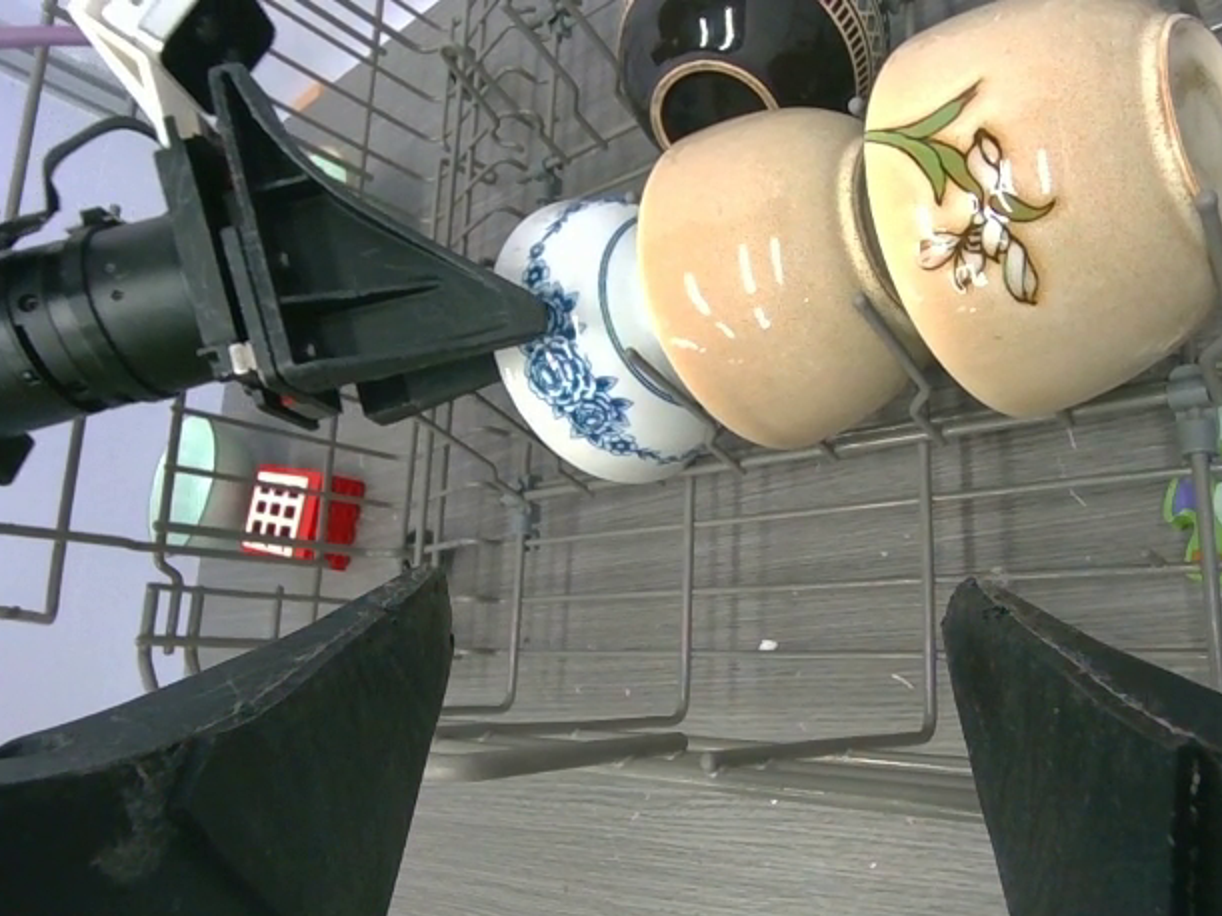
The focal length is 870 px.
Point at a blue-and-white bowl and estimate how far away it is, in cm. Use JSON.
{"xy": [603, 415], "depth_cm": 31.2}
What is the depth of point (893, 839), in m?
0.33
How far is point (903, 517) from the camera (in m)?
0.35
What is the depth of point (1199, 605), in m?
0.28
